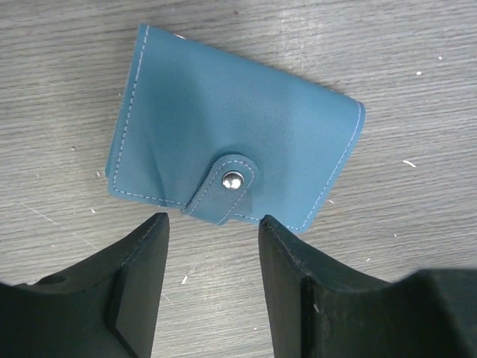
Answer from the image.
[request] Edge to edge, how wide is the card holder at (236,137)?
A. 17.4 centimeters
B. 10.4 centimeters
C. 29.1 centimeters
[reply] B
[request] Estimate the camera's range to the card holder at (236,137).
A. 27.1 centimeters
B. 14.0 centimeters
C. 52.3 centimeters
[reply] B
